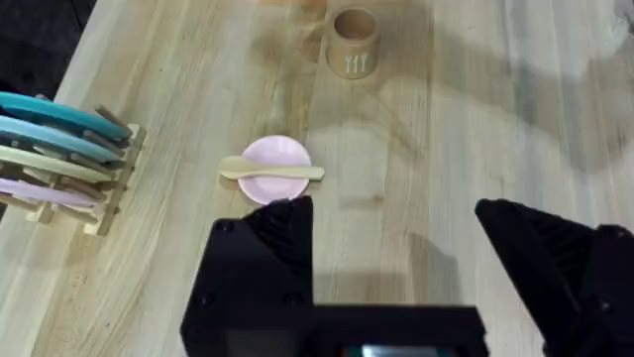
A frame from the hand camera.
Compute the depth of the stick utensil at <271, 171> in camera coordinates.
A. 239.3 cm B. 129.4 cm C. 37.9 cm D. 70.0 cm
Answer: C
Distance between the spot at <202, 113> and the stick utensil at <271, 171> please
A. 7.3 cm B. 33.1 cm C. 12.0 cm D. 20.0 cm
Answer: C
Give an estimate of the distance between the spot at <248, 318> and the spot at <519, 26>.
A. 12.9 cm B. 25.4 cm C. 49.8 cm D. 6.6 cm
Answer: C
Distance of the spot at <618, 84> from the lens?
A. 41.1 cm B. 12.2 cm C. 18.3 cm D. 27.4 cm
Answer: A
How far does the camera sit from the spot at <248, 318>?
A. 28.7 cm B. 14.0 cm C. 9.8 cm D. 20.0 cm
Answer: C
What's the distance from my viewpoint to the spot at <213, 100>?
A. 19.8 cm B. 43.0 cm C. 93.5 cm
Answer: B
